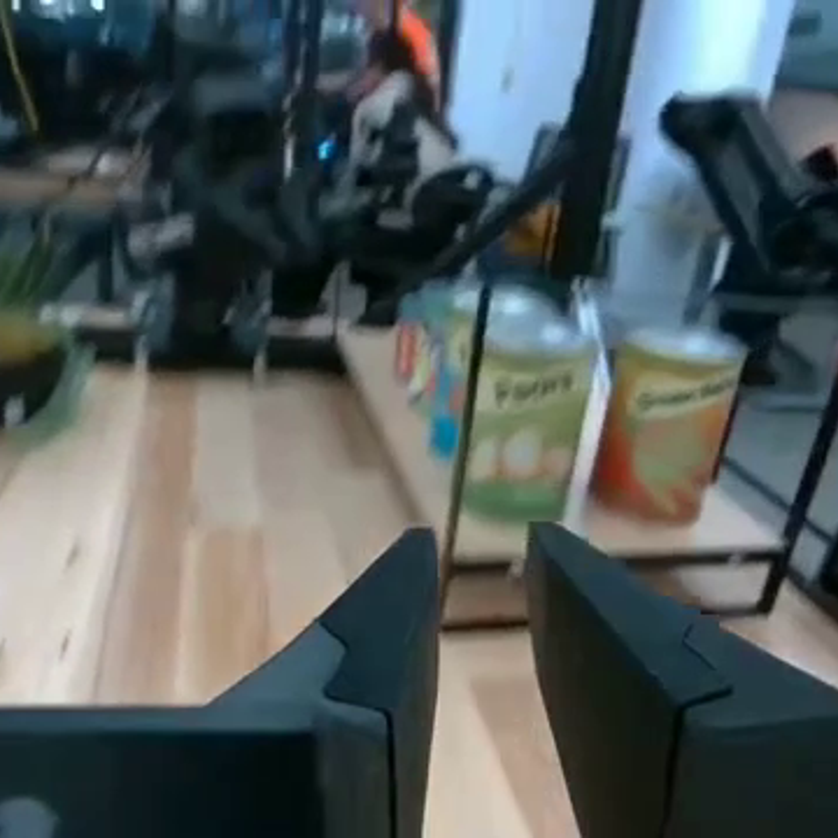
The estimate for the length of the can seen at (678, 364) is 109 mm.
